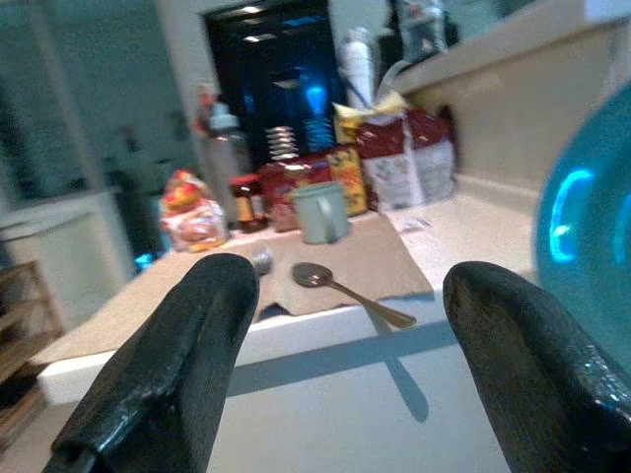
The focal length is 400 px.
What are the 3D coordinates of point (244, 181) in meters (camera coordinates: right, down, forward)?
(-0.141, -0.107, 0.763)

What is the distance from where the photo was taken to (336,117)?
2.822 feet

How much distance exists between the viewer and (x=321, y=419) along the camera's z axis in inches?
16.42

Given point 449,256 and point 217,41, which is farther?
point 217,41

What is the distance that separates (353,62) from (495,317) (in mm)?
892

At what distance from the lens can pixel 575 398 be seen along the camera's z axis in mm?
57

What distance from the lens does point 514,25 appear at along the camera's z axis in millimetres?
409

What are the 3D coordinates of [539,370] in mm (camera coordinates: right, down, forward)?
(35, 21, 64)

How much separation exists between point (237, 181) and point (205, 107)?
0.552ft

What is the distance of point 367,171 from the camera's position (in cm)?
70.3

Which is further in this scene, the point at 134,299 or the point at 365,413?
the point at 134,299

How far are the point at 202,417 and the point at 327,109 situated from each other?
0.868 meters

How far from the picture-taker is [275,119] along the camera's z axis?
87.8 cm

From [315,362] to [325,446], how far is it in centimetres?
10.8

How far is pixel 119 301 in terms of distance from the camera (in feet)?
1.792

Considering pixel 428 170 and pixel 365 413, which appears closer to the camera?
pixel 365 413

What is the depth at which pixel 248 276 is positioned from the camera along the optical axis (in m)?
0.096

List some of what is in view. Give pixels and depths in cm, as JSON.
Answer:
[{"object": "pale green mug", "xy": [321, 210], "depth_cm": 57.9}, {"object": "beige mat", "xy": [148, 286], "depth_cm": 57.8}, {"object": "spoon", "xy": [345, 291], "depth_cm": 40.9}]
